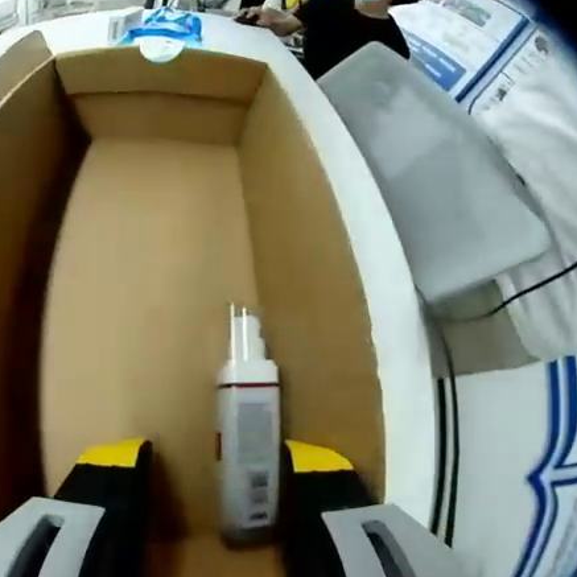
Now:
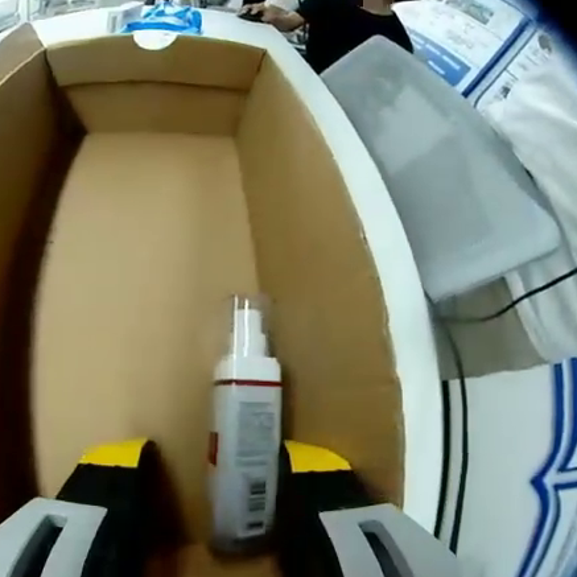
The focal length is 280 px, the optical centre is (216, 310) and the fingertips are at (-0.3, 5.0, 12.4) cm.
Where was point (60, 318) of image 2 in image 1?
[68, 322]
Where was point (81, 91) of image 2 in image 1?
[88, 100]
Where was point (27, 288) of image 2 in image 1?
[36, 292]
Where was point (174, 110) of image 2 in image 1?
[178, 120]
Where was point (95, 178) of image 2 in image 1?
[102, 185]
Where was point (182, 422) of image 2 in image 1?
[183, 421]
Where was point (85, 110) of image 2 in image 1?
[91, 118]
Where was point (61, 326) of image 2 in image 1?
[69, 330]
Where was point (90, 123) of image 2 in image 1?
[95, 131]
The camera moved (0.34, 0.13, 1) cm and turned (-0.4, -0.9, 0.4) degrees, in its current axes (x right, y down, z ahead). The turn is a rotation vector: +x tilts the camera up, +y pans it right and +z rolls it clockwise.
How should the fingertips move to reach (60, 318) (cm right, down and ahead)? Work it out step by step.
In image 1: (68, 322)
Lens distortion: too large to triangulate
Estimated depth: about 13.2 cm
Right of the camera: about -8.3 cm
Down from the camera: about 0.4 cm
From the fingertips = (right, down, depth) - fingertips = (-8.3, 0.4, 13.2) - (-0.3, 5.0, 12.4) = (-8.0, -4.6, 0.8) cm
Between the fingers? no
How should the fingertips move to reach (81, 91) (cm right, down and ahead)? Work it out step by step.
In image 1: (88, 100)
Lens distortion: too large to triangulate
Estimated depth: about 13.3 cm
Right of the camera: about -9.5 cm
Down from the camera: about -15.4 cm
From the fingertips = (right, down, depth) - fingertips = (-9.5, -15.4, 13.3) - (-0.3, 5.0, 12.4) = (-9.2, -20.4, 0.9) cm
Between the fingers? no
